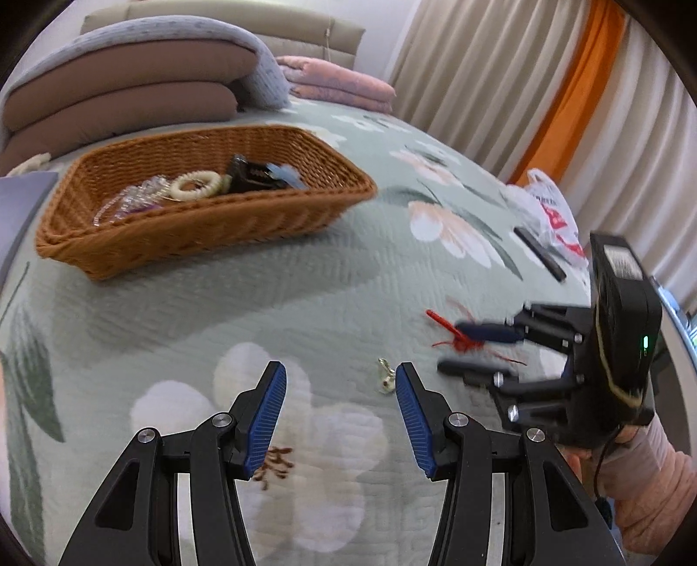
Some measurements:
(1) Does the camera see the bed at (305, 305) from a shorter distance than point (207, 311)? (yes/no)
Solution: no
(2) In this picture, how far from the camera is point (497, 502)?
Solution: about 125 mm
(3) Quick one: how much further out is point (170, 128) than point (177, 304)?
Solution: about 227 mm
